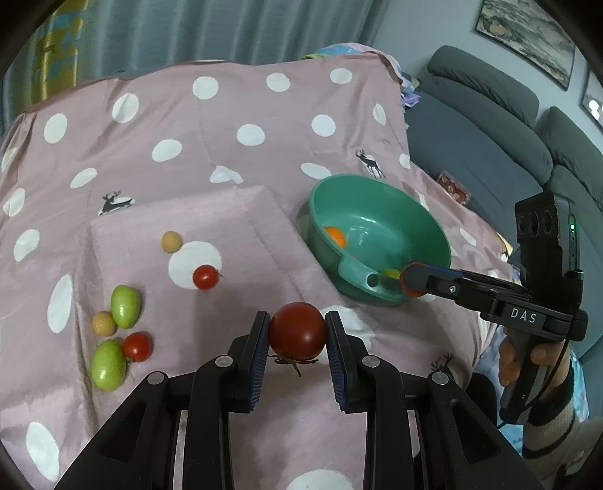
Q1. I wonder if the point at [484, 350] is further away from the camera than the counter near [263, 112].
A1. no

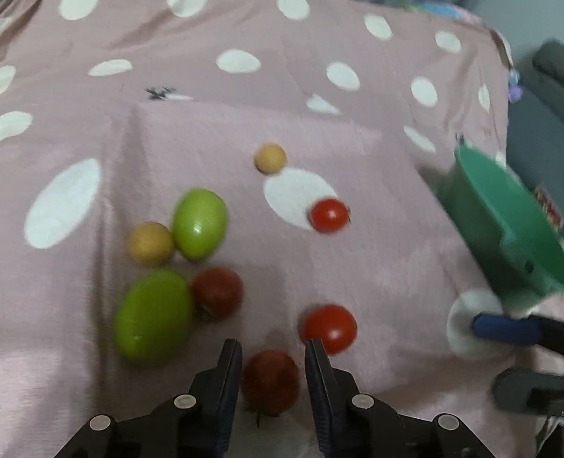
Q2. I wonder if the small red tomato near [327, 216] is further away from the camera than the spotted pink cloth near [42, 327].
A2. yes

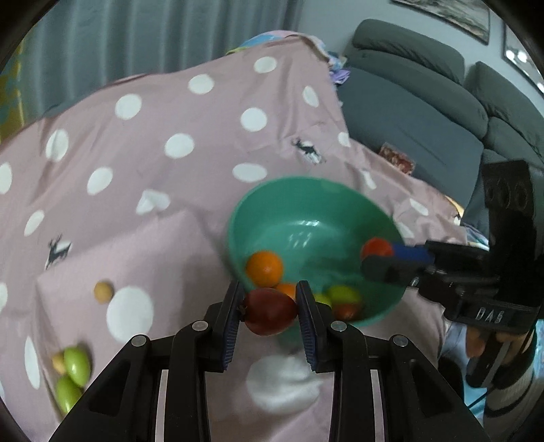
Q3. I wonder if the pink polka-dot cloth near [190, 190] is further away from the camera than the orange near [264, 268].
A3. yes

